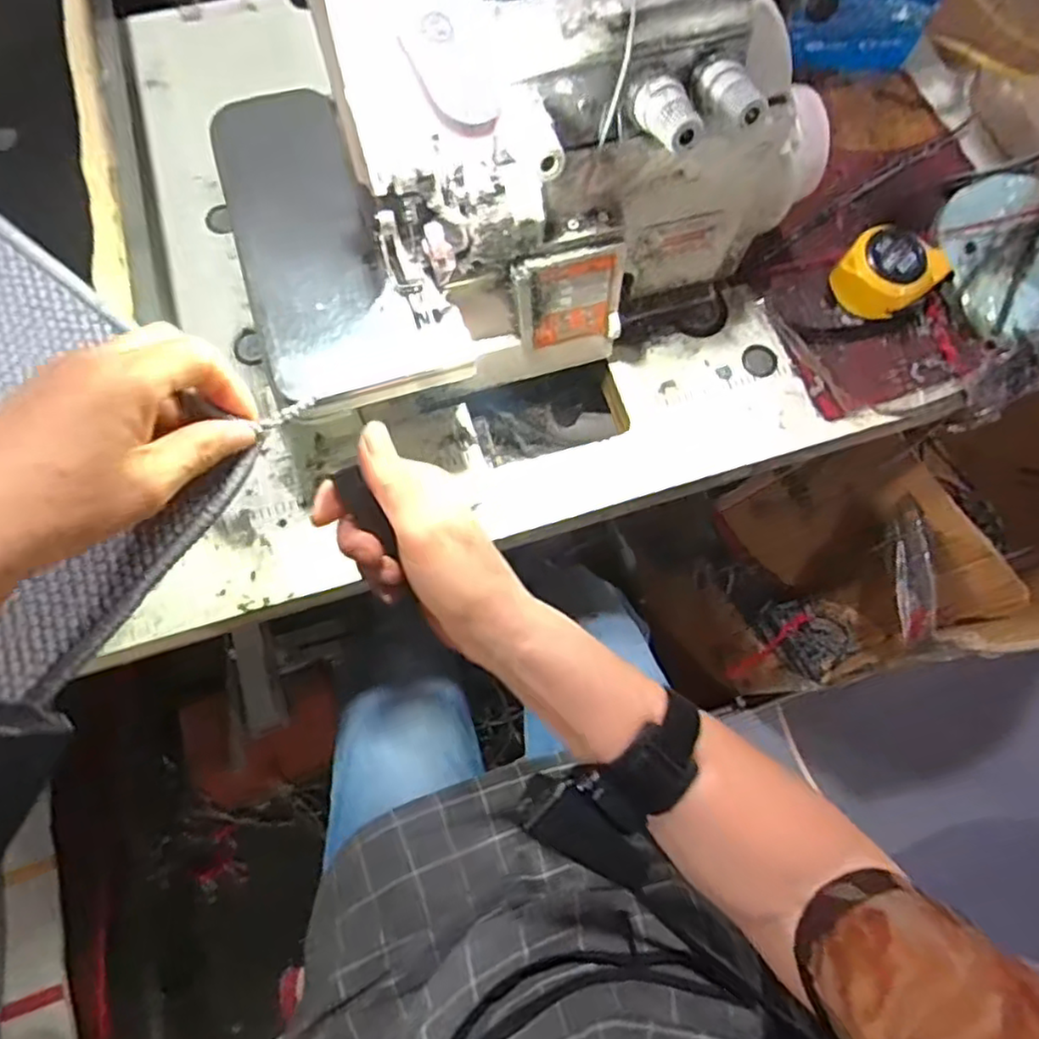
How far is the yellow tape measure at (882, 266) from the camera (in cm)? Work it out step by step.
Edges: (840, 309), (926, 240)
Real size: about 8.0 cm
Size in the image = sqrt((926 - 840)^2 + (309 - 240)^2) = 110 px
Focal length: about 670 px
Depth = focal length * real size / size in the image = 670 * 8.0 / 110 = 48.7 cm
